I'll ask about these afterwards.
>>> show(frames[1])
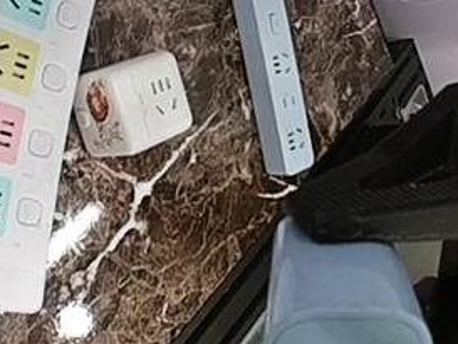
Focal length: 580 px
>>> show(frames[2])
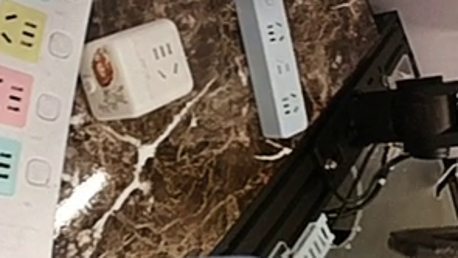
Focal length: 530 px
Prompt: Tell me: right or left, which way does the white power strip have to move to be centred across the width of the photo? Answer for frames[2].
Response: right

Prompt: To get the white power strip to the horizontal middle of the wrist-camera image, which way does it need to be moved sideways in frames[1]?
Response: right

